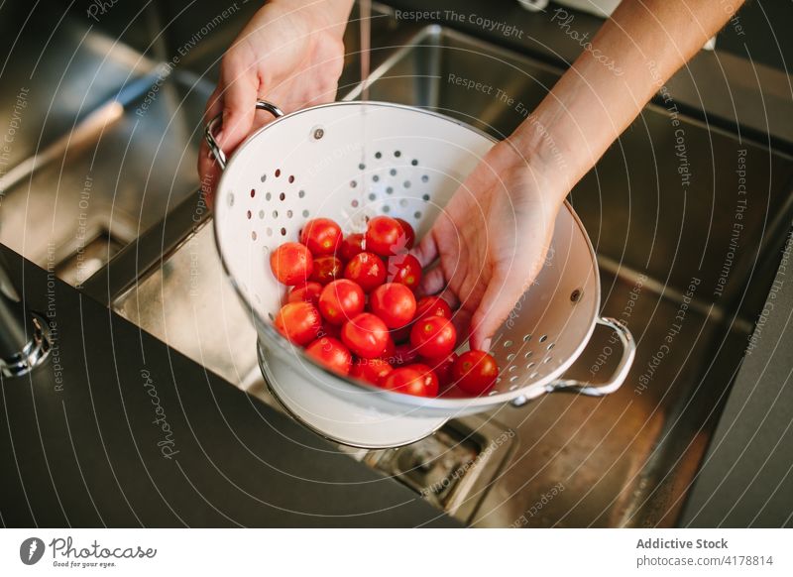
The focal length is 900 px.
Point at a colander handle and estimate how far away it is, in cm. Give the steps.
Position in the image: (617, 372)
Opposite edges: (577, 393), (632, 336)
Size in the image = √((632 − 577)² + (393 − 336)²) = 79 px
Real size ≈ 4.1 cm
Distance = focal length × real size ÷ size in the image = 900 × 4.1 ÷ 79 = 46.7 cm
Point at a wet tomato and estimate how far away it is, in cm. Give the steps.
Position in the image: (408, 382)
Opposite edges: (385, 377), (436, 388)
Size in the image = √((436 − 385)² + (388 − 377)²) = 52 px
Real size ≈ 3.1 cm
Distance = focal length × real size ÷ size in the image = 900 × 3.1 ÷ 52 = 53.7 cm
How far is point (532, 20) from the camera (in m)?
0.722
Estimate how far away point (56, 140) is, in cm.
71.6
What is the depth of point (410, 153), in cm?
60.7
